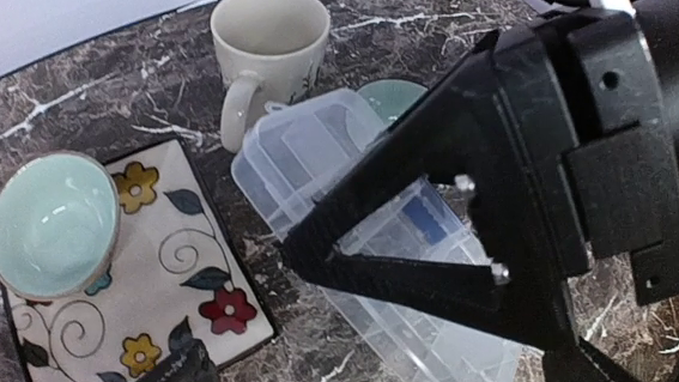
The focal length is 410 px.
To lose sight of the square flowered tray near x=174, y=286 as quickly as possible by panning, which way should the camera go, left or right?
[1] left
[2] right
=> 2
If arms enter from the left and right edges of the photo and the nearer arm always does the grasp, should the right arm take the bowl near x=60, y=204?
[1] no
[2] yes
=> 1
